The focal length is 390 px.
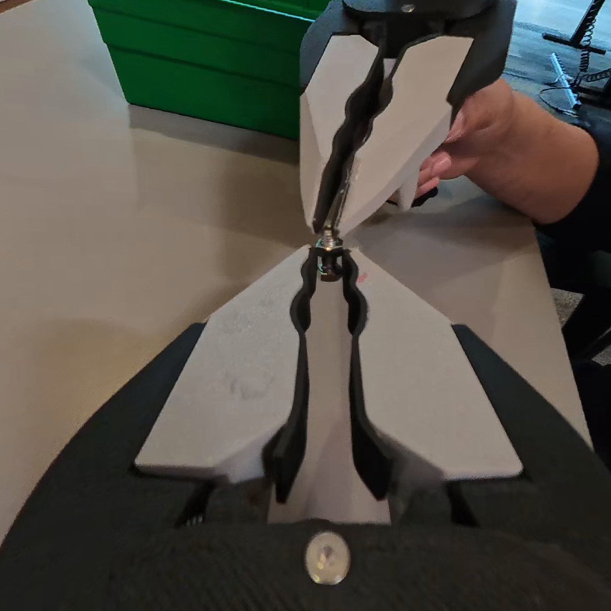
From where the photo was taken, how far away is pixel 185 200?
29.3 cm

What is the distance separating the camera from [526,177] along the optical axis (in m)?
0.297

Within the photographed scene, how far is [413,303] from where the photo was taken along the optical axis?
0.100m

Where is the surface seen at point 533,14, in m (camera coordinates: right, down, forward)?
(2.295, -2.909, 3.526)

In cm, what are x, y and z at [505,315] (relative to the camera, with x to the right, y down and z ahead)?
(14.1, 0.5, 26.0)

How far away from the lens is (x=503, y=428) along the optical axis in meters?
0.070

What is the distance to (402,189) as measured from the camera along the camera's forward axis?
16.3 cm

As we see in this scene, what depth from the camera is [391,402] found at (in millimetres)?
75

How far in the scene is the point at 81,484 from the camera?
66 mm

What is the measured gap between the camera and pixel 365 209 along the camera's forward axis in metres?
0.135

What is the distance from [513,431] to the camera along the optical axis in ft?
0.226

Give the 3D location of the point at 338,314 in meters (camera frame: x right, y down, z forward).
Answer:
(0.023, 0.004, 0.246)
